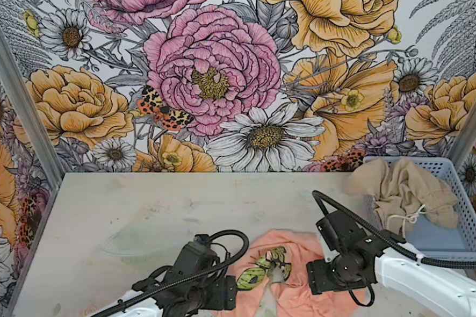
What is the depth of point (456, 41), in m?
0.960
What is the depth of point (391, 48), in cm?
97.2
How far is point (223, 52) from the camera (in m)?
0.982
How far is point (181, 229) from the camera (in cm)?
111.0
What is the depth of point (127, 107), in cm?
109.2
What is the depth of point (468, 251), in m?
1.049
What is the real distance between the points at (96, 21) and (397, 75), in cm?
73.3
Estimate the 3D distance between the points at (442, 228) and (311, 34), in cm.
61.7
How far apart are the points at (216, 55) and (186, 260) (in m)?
0.549
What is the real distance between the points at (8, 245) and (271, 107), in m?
0.758
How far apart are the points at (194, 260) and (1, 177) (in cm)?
60.3
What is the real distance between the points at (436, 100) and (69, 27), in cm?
93.4
